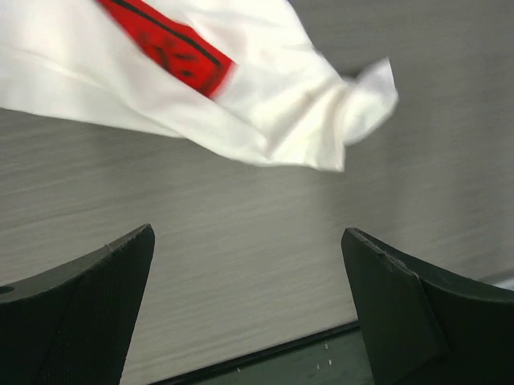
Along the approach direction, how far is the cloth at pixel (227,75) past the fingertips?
0.213 m.

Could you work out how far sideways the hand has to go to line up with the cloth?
0.025 m left.

